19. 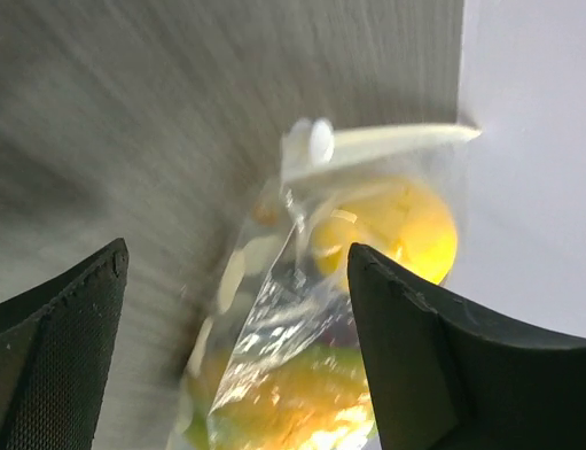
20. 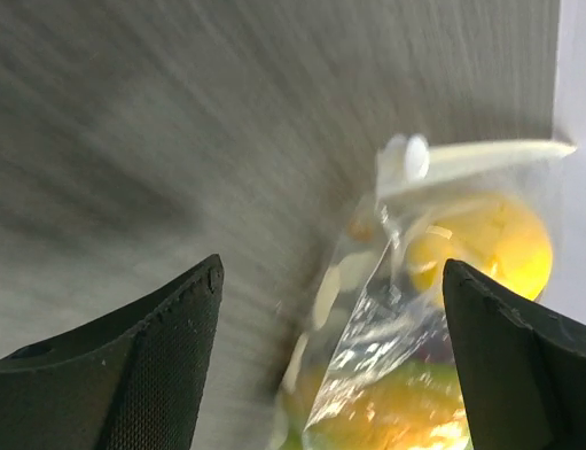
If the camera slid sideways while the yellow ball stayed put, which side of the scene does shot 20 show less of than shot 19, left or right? Right
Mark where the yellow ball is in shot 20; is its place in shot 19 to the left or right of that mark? Left
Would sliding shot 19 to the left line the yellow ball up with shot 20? No
